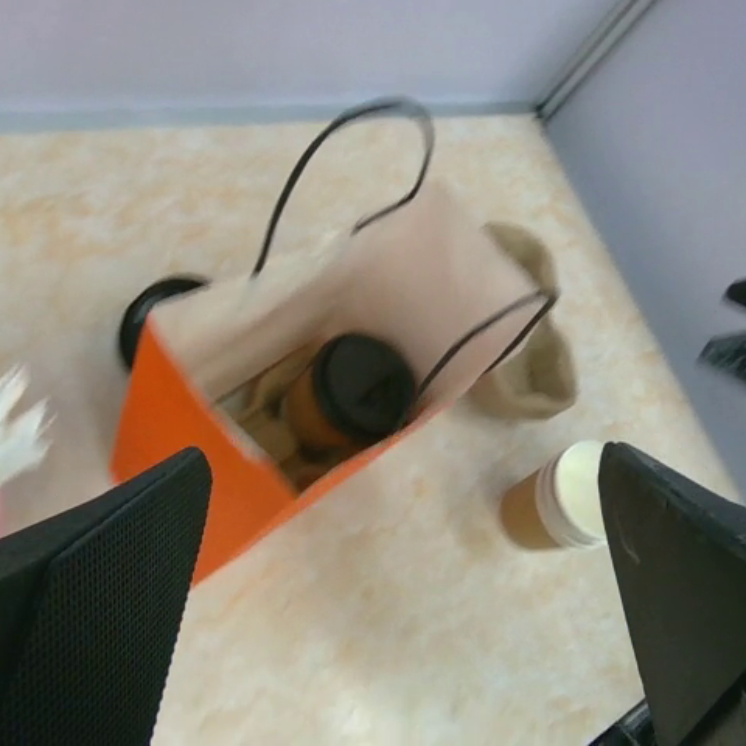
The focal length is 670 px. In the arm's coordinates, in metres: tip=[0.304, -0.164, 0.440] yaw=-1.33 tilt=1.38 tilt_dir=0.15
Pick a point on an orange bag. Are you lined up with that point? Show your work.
Orange bag: pixel (240, 495)
Where the gripper would land if lowered vertically: (154, 649)
Gap right in the image ≈ 0.005 m
Gap up in the image ≈ 0.052 m
Image right, in the arm's axes = (cos(yaw), sin(yaw)) = (cos(-1.33), sin(-1.33)) = (0.238, -0.971)
Image up, in the arm's axes = (-sin(yaw), cos(yaw)) = (0.971, 0.238)
Move = gap right × image right + gap up × image up = 0.005 × (0.238, -0.971) + 0.052 × (0.971, 0.238) = (0.052, 0.008) m
New position = tip + move = (0.304, -0.164) + (0.052, 0.008) = (0.356, -0.156) m
Length of the move = √(0.052² + 0.008²) = 0.053 m
Lined up (within 0.02 m)? 0.053 ≥ 0.02, so no
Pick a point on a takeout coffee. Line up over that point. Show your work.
Takeout coffee: pixel (356, 389)
Where the gripper would land if lowered vertically: (154, 649)
Gap right in the image ≈ 0.101 m
Gap up in the image ≈ 0.176 m
Image right, in the arm's axes = (cos(yaw), sin(yaw)) = (cos(-1.33), sin(-1.33)) = (0.238, -0.971)
Image up, in the arm's axes = (-sin(yaw), cos(yaw)) = (0.971, 0.238)
Move = gap right × image right + gap up × image up = 0.101 × (0.238, -0.971) + 0.176 × (0.971, 0.238) = (0.195, -0.056) m
New position = tip + move = (0.304, -0.164) + (0.195, -0.056) = (0.499, -0.220) m
Length of the move = √(0.195² + (-0.056)²) = 0.203 m
Lined up already (within 0.02 m)? 0.203 ≥ 0.02, so no
